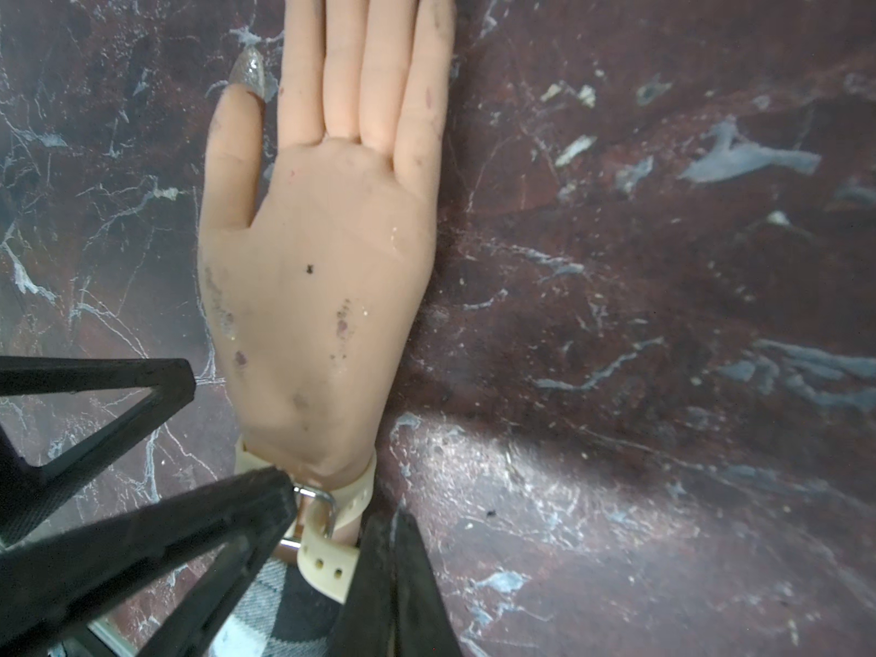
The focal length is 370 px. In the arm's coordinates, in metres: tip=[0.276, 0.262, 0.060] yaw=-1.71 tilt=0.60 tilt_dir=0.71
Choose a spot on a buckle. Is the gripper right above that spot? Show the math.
Buckle: at (320, 496)
Spot straight below the gripper: (452, 457)
Error right in the picture ≈ -0.029 m
Error up in the picture ≈ -0.002 m
Picture right, in the arm's axes = (cos(yaw), sin(yaw)) = (cos(-1.71), sin(-1.71)) = (-0.139, -0.990)
Picture up, in the arm's axes = (-sin(yaw), cos(yaw)) = (0.990, -0.139)
Move = error right × picture right + error up × picture up = -0.029 × (-0.139, -0.990) + (-0.002) × (0.990, -0.139) = (0.002, 0.029) m
Target = tip + move = (0.276, 0.262) + (0.002, 0.029) = (0.278, 0.291) m
Distance to move = √(0.002² + 0.029²) = 0.029 m
Lined up (within 0.02 m)? 0.029 ≥ 0.02, so no
